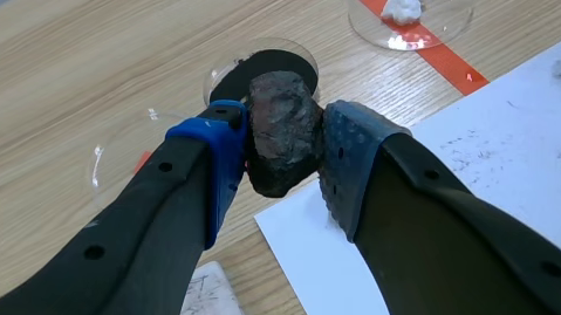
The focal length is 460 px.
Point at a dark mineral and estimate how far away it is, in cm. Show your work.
Location: (279, 136)
Edges: (284, 196), (287, 71)
Size in pixels = sqrt((287 - 284)**2 + (196 - 71)**2) = 125 px
True size ~ 3.5 cm
Depth = focal length * true size / size in pixels = 460 * 3.5 / 125 = 12.9 cm
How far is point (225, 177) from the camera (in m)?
0.12
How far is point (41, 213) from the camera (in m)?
0.33
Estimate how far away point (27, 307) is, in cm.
6.6
